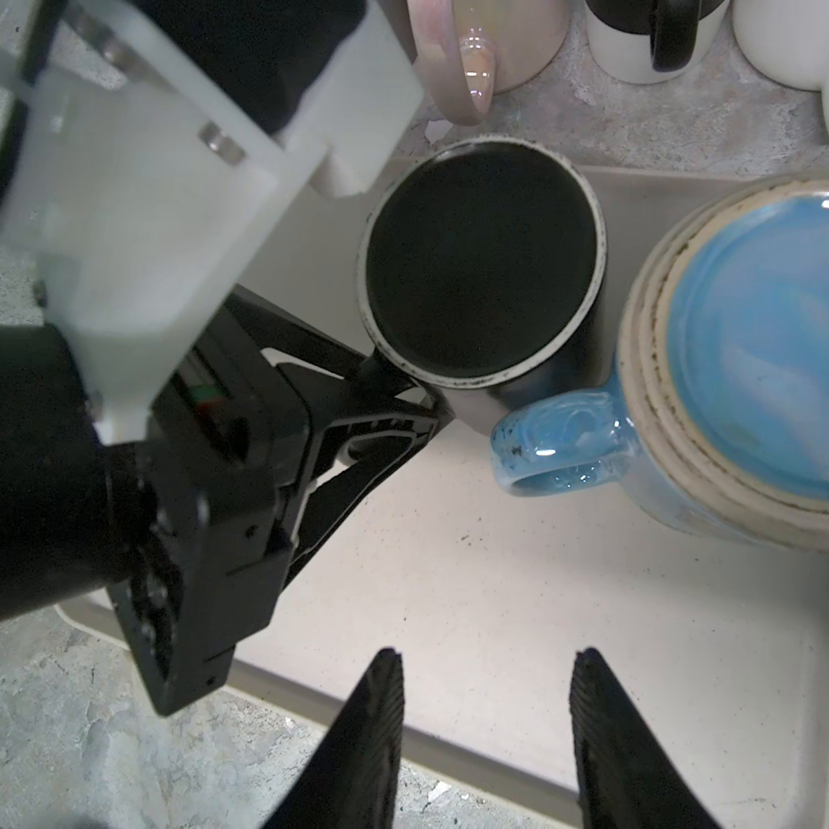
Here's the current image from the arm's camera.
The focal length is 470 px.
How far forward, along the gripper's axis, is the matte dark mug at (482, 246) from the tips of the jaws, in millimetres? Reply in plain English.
To be level with the matte dark mug at (482, 246), the gripper must still advance 92 mm.
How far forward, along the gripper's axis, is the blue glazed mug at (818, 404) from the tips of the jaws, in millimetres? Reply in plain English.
To be level with the blue glazed mug at (818, 404), the gripper must still advance 28 mm.
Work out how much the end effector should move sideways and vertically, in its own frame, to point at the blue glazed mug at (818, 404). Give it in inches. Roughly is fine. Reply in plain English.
To center the blue glazed mug at (818, 404) on the tool axis, the gripper moves 3 in right and 2 in up.
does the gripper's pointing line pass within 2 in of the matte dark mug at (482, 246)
no
